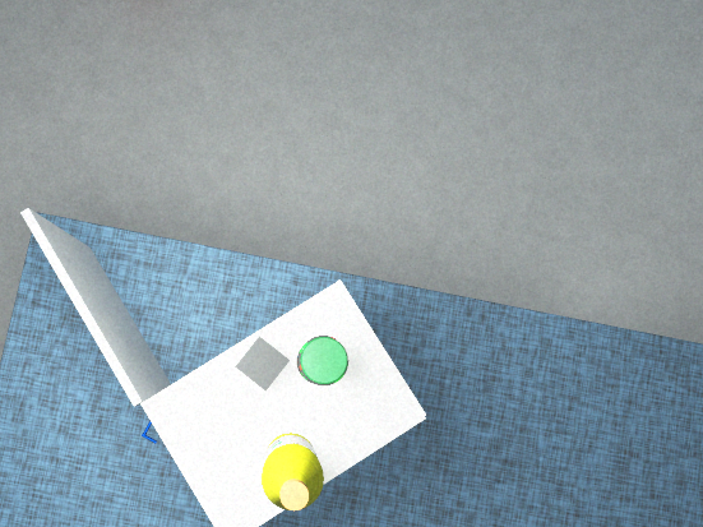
**Question:** Of the bottle at (291, 472) and the cube at (262, 363), which sits deeper in the scene?
**Answer:** the cube

**Question:** Of pixel (249, 507) and pixel (258, 323), which sits deeper in the scene?
**Answer:** pixel (258, 323)

**Question:** Of pixel (114, 301) and the jar at (323, 360), which sits deeper in the scene?
**Answer:** pixel (114, 301)

**Question:** Of pixel (166, 379) and pixel (77, 264), which sits deeper in the scene?
**Answer:** pixel (166, 379)

